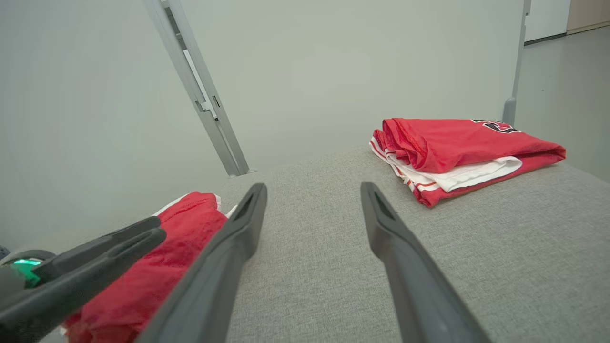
Tell me how far it is between the folded garment at <457, 147> and the spot at pixel <71, 15>.
(A) 177.0 cm
(B) 93.7 cm
Answer: B
What distance separates the spot at pixel <281, 79> from the camera?
(A) 155.3 cm
(B) 104.3 cm
(C) 70.0 cm
(D) 231.4 cm
Answer: C
Depth to the folded garment at <457, 147>, please.
(A) 19.1 cm
(B) 32.3 cm
Answer: B
Guess how far the spot at pixel <484, 90> is from the lens.
(A) 315.7 cm
(B) 76.7 cm
(C) 155.6 cm
(D) 37.8 cm
Answer: B
For this photo, is the spot at pixel <277, 291> or the spot at pixel <130, 91> closer to the camera?
(A) the spot at pixel <277, 291>
(B) the spot at pixel <130, 91>
Answer: A
Looking at this photo, what's the depth of the spot at pixel <71, 15>?
(A) 57.4 cm
(B) 105.4 cm
Answer: A
What's the depth of the spot at pixel <440, 83> in this frame?
(A) 330.7 cm
(B) 74.5 cm
(C) 156.9 cm
Answer: B
